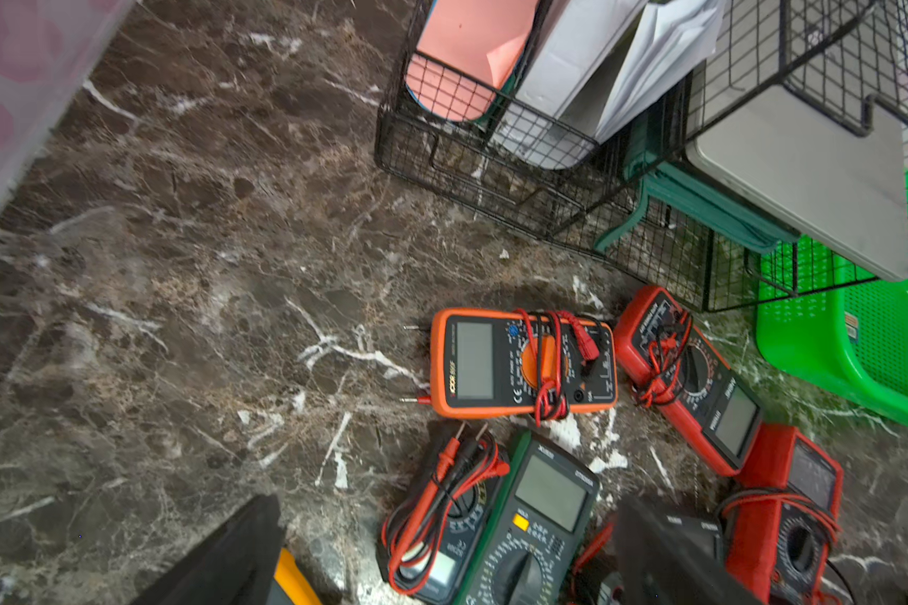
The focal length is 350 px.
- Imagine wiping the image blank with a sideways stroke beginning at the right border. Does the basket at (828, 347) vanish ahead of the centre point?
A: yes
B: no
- A: yes
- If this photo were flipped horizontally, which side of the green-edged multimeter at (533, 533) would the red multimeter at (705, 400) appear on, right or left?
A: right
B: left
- B: left
